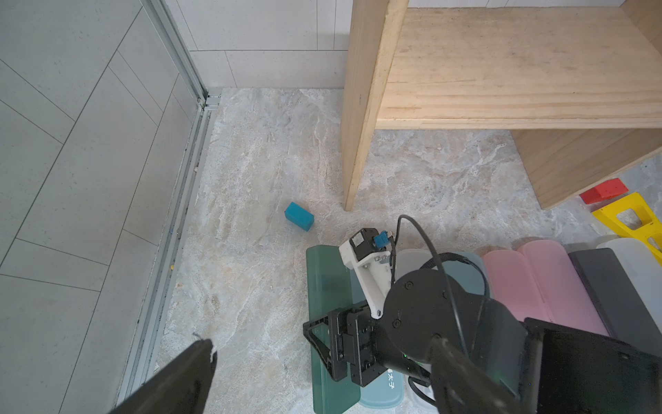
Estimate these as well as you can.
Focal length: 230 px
What depth would a depth sensor at the camera report for the small blue block @ [299, 216]? In metres, please.
Answer:
about 0.417 metres
Let me know the depth of the surface at [552, 343]. In metres, please.
Answer:
about 0.163 metres
How far back from the lens is the surface at [102, 243]? In metres, please.
Answer:
about 0.348 metres
